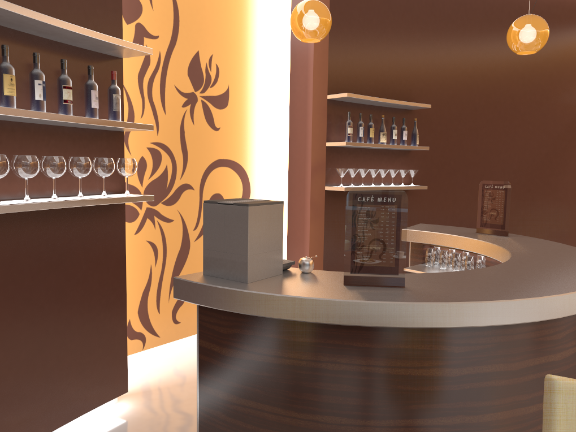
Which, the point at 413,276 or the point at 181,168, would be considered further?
the point at 181,168

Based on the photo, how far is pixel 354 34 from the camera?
4949mm

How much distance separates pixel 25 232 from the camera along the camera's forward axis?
8.45ft

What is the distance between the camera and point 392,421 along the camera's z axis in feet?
6.50

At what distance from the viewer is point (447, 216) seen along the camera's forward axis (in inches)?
235

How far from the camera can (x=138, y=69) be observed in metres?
4.06

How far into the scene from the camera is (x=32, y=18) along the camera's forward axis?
2.27m

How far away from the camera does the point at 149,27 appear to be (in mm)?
4106

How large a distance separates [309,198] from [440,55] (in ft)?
7.23

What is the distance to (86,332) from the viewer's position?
298 centimetres

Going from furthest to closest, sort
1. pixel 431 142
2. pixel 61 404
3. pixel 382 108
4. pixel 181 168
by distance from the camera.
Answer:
pixel 431 142 → pixel 382 108 → pixel 181 168 → pixel 61 404

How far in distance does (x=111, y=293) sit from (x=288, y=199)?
3303 millimetres

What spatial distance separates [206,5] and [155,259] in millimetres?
2319

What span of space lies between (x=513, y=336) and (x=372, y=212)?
75cm

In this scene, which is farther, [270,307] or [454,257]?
[454,257]

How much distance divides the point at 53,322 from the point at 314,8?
8.51ft

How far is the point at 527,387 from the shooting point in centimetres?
208

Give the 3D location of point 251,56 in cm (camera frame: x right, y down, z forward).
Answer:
(-36, -159, 502)

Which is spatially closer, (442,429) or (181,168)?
(442,429)

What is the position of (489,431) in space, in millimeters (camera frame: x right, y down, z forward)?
(821, 875, 2040)

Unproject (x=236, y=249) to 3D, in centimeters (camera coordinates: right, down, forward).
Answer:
(-22, 14, 216)

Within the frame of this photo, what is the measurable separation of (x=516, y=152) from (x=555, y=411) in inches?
217

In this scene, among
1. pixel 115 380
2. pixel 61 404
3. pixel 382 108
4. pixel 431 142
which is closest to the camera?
pixel 61 404
